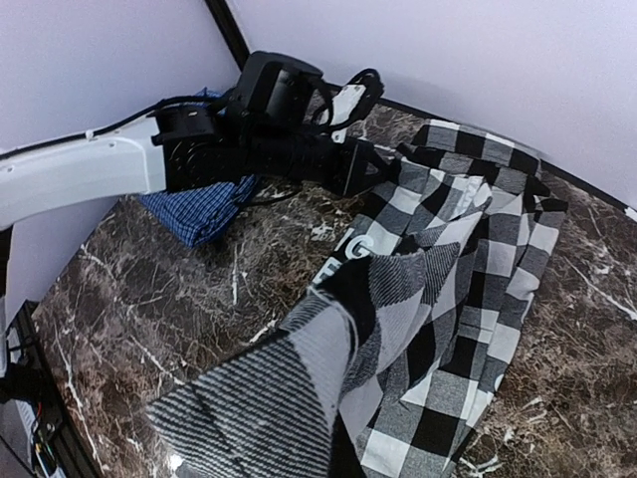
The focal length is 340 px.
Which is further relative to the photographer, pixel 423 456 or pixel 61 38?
pixel 61 38

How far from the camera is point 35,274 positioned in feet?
1.803

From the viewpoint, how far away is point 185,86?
2.118 feet

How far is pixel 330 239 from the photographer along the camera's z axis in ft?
1.389

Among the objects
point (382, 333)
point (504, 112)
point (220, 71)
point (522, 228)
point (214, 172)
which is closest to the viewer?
point (382, 333)

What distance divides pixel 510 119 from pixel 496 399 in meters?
0.365

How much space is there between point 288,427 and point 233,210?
1.379 ft

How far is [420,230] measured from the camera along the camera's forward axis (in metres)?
0.370

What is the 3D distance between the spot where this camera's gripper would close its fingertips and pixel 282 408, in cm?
3.5

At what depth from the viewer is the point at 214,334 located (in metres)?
0.401

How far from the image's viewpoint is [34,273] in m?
0.548

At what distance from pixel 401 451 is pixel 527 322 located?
0.187 meters

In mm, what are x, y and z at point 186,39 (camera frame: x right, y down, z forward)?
(-253, -412, 589)

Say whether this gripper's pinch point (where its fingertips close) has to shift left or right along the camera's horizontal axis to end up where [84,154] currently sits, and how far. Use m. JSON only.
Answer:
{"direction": "left", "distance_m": 0.181}

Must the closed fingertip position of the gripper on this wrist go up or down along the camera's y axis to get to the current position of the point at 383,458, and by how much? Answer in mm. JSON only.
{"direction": "down", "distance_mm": 152}

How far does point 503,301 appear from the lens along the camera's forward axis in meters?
0.312

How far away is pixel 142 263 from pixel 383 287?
47.3cm

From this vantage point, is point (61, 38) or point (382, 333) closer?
point (382, 333)

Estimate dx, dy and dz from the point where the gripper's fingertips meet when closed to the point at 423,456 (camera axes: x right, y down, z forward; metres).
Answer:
(0.106, 0.151, 0.170)

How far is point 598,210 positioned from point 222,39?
30.28 inches

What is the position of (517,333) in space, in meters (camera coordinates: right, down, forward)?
(0.212, 0.095, 0.295)

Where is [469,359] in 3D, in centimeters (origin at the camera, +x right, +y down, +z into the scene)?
(15.7, 11.8, 29.6)

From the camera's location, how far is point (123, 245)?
20.67 inches

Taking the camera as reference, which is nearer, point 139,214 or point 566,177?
point 566,177

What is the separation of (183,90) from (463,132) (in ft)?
1.843

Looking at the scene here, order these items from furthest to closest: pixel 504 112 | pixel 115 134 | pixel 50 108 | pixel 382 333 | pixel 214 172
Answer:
pixel 50 108 → pixel 504 112 → pixel 214 172 → pixel 115 134 → pixel 382 333

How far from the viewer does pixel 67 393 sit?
41.1 cm
